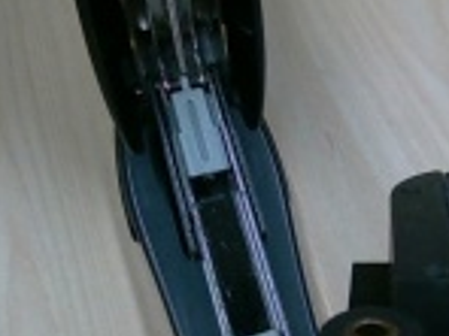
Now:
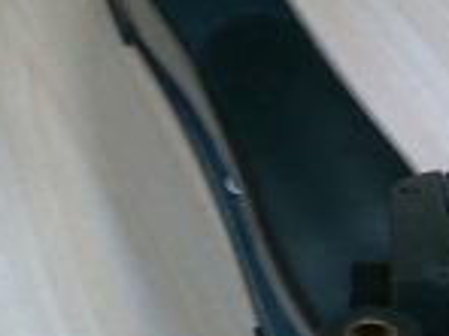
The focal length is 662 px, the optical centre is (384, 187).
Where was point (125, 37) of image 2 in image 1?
[137, 230]
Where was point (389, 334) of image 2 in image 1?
on the gripper
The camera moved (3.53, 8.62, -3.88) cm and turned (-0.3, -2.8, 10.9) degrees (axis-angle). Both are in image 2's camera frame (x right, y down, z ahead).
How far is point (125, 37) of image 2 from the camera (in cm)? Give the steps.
Match in image 1: (137, 230)
Lens distortion: small
With the camera's turn undone = (137, 230) rotated by (0.3, 2.8, -10.9) degrees = (185, 268)
Disparity in y = 268 - 37 = 231 px
Pixels from centre = 268 - 187 = 81 px
Depth = (focal length * move down - pixels from centre * move ahead) / disparity = (662 * 8.62 - 81 * (-3.88)) / 231 = (5706.44 - (-314.28)) / 231 = 6020.72 / 231 = 26.1 cm
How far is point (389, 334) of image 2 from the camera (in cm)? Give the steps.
Match in image 1: it moves with the camera, so can't triangulate
Estimated depth ≈ 7.2 cm
